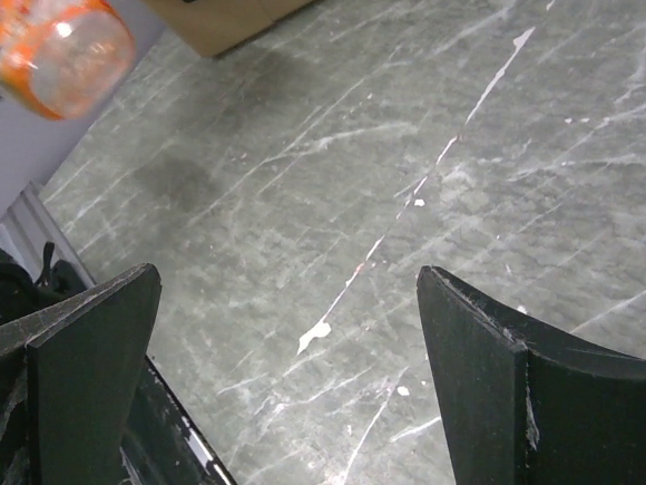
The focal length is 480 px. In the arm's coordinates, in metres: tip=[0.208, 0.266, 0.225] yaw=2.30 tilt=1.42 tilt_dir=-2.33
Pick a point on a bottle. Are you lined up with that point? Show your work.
Bottle: at (57, 66)
Spot straight below the gripper: (465, 389)
Gap right in the image: about -0.228 m
Gap up in the image: about 0.231 m
Image right, in the arm's axes = (cos(yaw), sin(yaw)) = (cos(2.30), sin(2.30)) = (-0.666, 0.746)
Image up, in the arm's axes = (-sin(yaw), cos(yaw)) = (-0.746, -0.666)
Move = gap right * image right + gap up * image up = -0.228 * (-0.666, 0.746) + 0.231 * (-0.746, -0.666) = (-0.020, -0.324) m
Target = tip + move = (0.208, 0.266) + (-0.020, -0.324) = (0.188, -0.058) m
Length of the move = sqrt((-0.020)^2 + (-0.324)^2) = 0.325 m
Lined up (within 0.02 m)? 0.325 >= 0.02, so no
